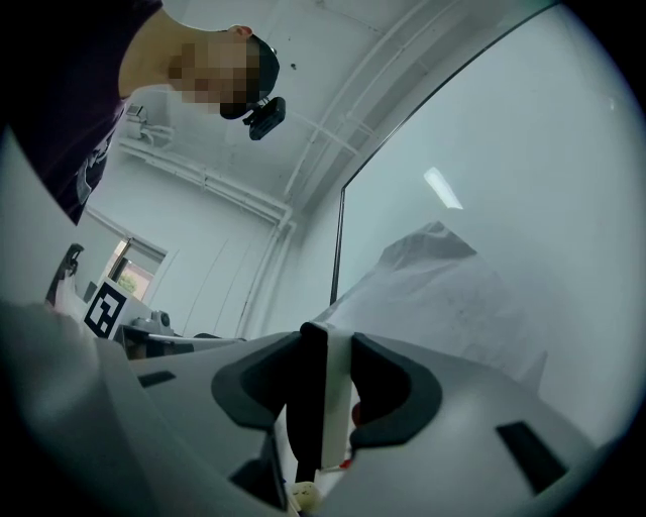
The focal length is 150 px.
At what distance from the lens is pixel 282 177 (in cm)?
238.1

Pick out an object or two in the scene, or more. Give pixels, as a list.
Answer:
- eraser [313, 398]

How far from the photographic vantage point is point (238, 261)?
5.820 feet

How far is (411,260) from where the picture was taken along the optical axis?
5.67 inches

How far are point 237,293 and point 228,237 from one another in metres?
0.761

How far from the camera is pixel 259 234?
2.086 metres

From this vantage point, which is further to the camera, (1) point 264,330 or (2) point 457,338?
(1) point 264,330

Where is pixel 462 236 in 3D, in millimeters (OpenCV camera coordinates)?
(127, -20, 111)

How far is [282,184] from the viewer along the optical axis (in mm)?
2480

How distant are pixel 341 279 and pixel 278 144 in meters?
2.510

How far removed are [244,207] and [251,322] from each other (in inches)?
62.53

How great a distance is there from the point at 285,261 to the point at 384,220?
200.2cm

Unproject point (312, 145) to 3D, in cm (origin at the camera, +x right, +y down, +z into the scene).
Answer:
(-17.7, -163.4, 191.5)

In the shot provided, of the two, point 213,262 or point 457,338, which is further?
point 213,262

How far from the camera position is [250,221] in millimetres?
2097

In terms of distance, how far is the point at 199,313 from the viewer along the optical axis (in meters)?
1.305

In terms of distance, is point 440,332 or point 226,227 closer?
point 440,332

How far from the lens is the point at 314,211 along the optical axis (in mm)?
2678
